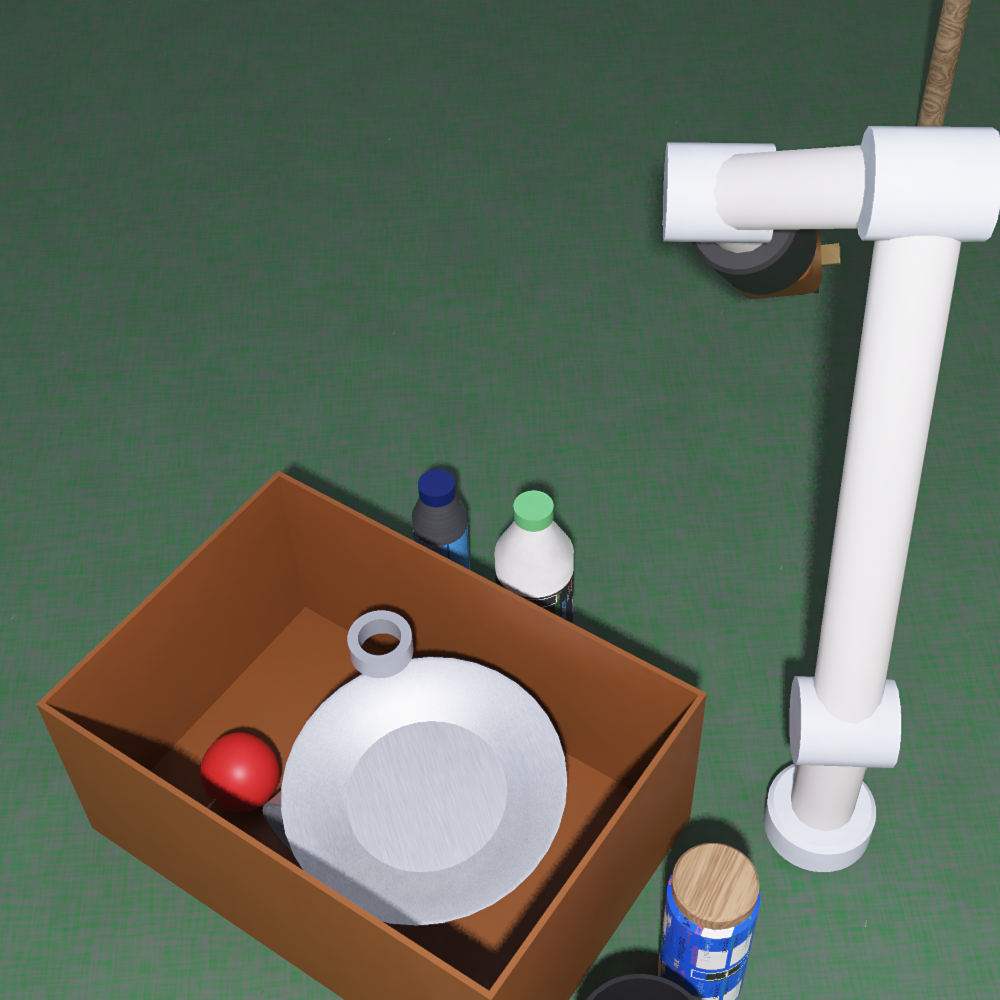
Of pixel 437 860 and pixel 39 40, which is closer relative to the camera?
pixel 437 860

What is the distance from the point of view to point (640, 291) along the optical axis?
1.572 meters

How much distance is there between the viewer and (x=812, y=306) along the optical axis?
61.00 inches

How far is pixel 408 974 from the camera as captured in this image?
0.957 metres

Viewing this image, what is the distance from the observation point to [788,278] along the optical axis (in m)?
1.063

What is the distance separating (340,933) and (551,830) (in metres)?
0.161

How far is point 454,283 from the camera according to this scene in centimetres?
158.8

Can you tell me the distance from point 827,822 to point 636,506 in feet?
1.221

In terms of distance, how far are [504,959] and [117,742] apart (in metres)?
0.331

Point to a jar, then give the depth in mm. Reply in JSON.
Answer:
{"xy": [709, 921], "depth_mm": 954}

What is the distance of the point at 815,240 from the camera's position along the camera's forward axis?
107.2 centimetres

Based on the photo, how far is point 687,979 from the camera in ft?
3.342

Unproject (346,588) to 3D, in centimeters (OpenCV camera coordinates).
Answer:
(-12.5, 7.2, 123.9)

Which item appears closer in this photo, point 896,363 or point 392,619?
point 896,363

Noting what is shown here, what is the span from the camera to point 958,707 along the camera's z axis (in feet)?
4.021

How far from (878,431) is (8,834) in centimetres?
72.6

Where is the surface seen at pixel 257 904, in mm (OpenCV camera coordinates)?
(-167, 279, 1049)

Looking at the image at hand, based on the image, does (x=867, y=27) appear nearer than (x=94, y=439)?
No
